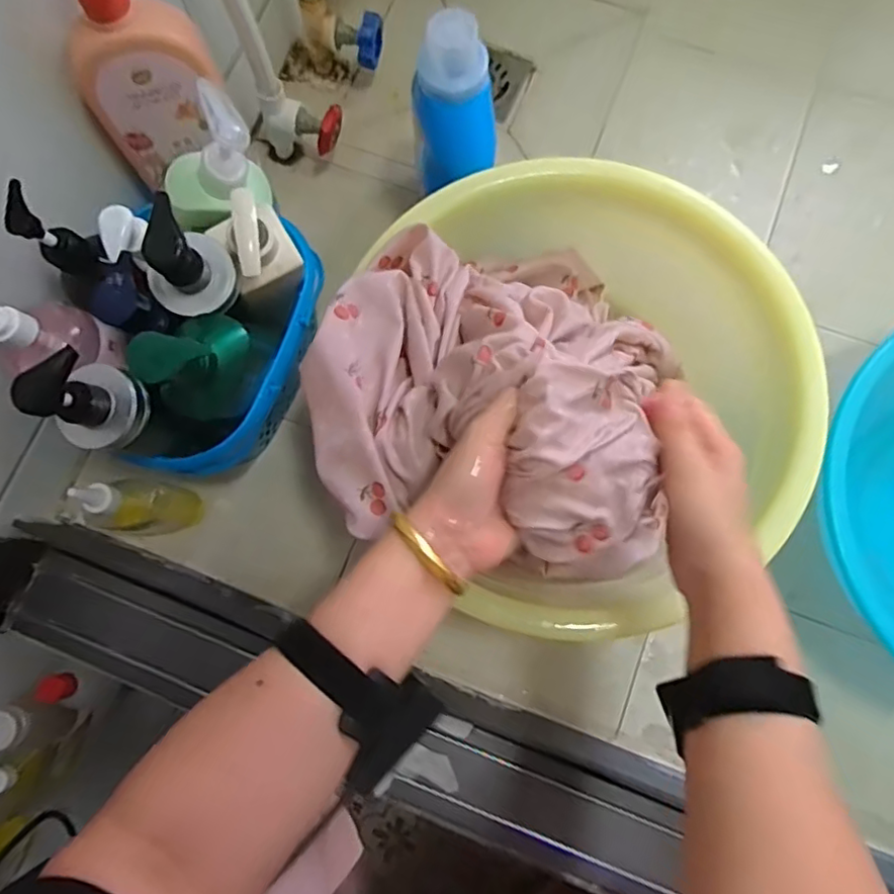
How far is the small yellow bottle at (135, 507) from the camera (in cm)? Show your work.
Endpoints: (66, 497), (204, 508)
Real span ≈ 12.6 cm
Apparent span = sqrt((204 - 66)^2 + (508 - 497)^2) = 138 px
Focal length ≈ 620 px
Distance from the camera = focal length * real span / apparent span = 620 * 12.6 / 138 = 56.6 cm
